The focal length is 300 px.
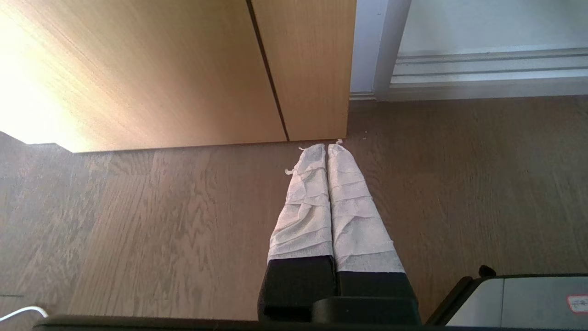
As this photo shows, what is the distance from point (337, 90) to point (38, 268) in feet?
2.907

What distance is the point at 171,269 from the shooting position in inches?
28.58

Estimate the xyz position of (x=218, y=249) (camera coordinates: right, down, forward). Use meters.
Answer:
(-0.196, 0.203, 0.735)

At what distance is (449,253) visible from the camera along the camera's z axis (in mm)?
677

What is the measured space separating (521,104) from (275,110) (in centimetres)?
68.3

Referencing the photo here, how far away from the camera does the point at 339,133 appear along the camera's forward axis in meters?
0.789

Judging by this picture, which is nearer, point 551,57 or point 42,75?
point 42,75

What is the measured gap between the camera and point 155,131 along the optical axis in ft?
2.505

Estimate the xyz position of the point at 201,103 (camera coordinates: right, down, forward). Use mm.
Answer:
(-212, -142, 652)

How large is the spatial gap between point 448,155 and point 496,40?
0.357 meters

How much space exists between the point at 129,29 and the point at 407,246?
0.699m

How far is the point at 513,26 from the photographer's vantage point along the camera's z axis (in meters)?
0.824

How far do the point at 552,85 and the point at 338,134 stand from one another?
22.83 inches

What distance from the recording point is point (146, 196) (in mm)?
810

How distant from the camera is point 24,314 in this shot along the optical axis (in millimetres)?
715

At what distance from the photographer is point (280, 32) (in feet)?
1.575

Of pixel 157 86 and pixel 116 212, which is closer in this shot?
pixel 157 86

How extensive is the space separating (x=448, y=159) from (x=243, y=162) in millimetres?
543

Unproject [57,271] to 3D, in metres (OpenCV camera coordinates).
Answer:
(-0.622, 0.269, 0.752)

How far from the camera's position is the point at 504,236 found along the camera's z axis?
2.235 feet
